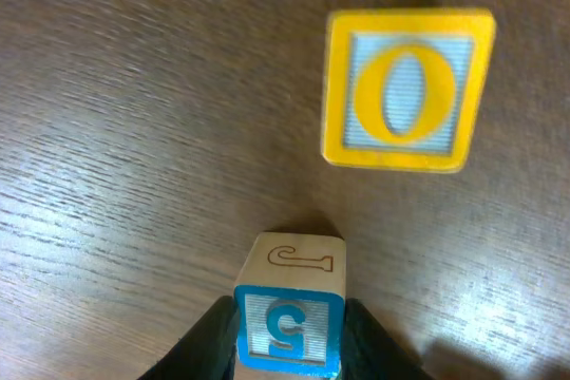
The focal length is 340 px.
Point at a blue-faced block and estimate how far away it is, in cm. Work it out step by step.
Position in the image: (288, 291)
Opposite edges: (237, 300), (343, 307)
Span in the image = sqrt((343 - 237)^2 + (307 - 300)^2) = 106 px
Actual span: about 2.9 cm
Distance = focal length * actual span / span in the image = 340 * 2.9 / 106 = 9.3 cm
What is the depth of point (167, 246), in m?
0.129
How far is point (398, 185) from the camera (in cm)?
10.6
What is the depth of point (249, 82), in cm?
10.3
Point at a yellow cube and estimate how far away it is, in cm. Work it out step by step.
Position in the image: (409, 54)
Opposite edges: (326, 83), (481, 92)
Span in the image = sqrt((481 - 326)^2 + (92 - 83)^2) = 155 px
Actual span: about 3.0 cm
Distance = focal length * actual span / span in the image = 340 * 3.0 / 155 = 6.6 cm
